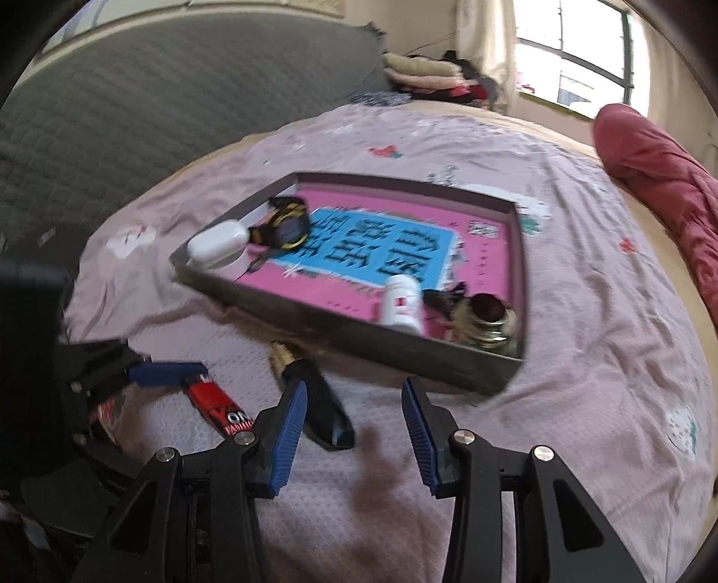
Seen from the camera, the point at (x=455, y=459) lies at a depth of 7 cm.
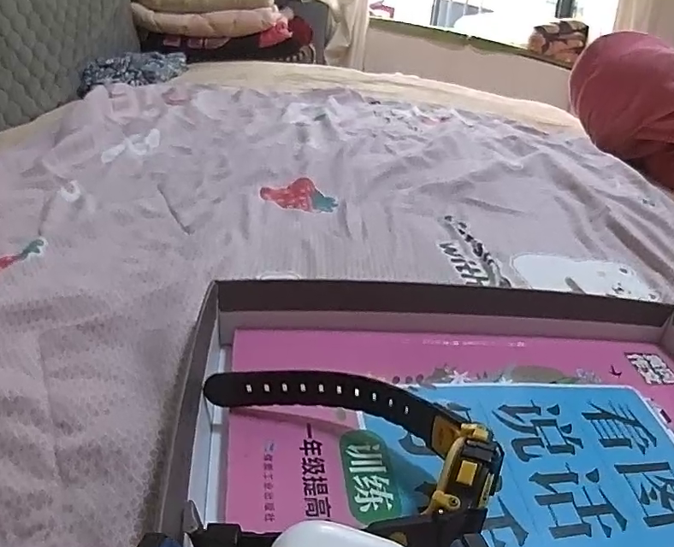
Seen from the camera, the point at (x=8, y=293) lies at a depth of 28 cm.
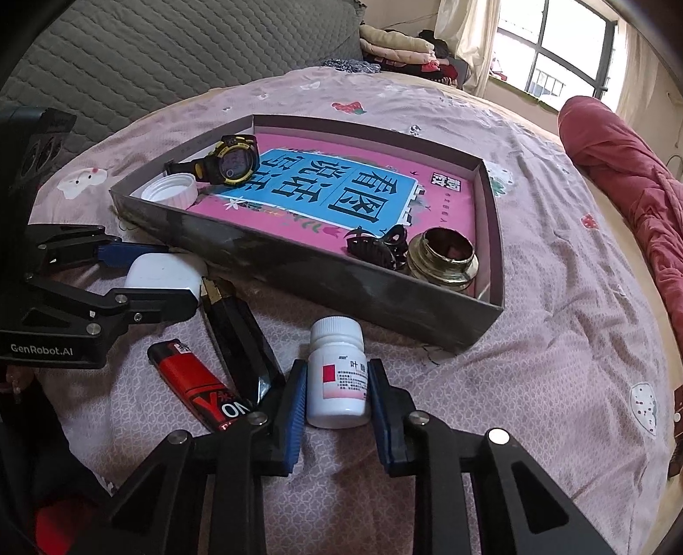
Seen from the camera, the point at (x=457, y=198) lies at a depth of 23 cm.
